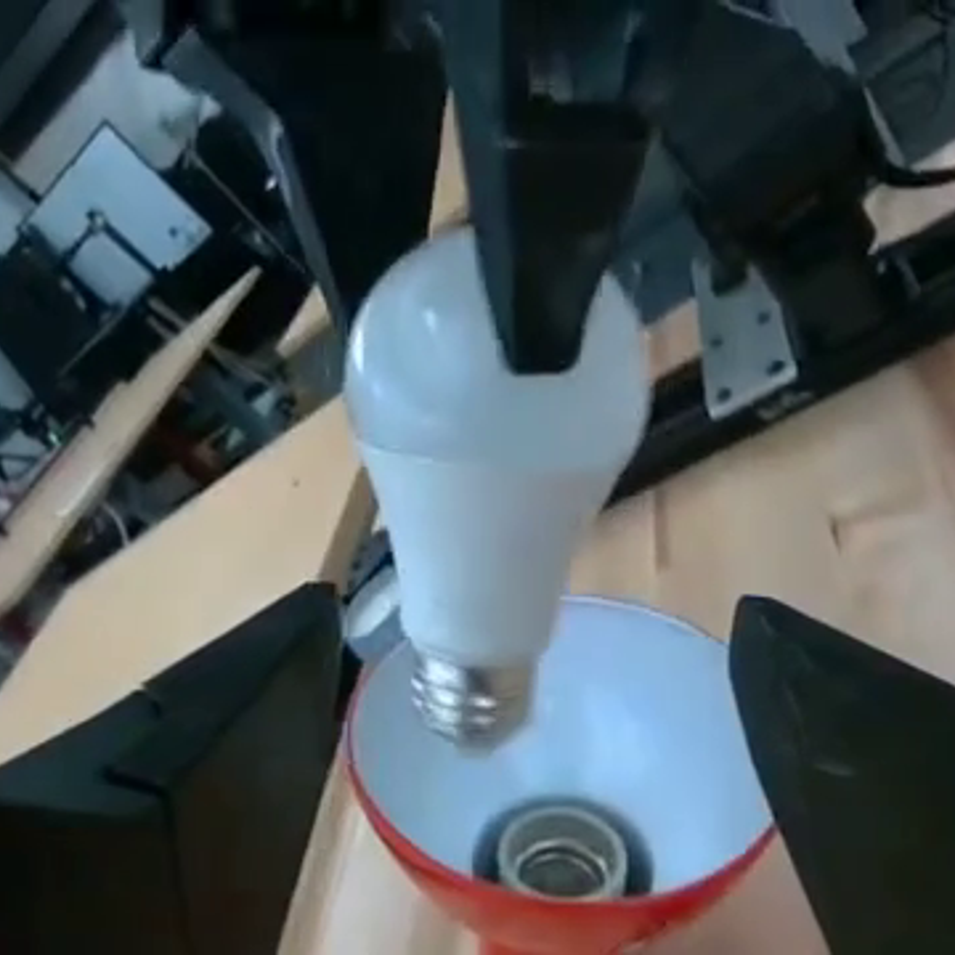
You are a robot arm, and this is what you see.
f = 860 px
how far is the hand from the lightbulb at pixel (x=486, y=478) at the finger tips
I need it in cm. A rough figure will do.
6 centimetres away.
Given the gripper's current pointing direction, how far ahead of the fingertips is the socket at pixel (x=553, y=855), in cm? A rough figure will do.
13 centimetres more.
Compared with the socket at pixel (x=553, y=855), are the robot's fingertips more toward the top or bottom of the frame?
The robot's fingertips are nearer the top of the frame than the socket at pixel (x=553, y=855).
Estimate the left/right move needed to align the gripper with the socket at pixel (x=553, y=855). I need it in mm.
Something like 20 millimetres right.
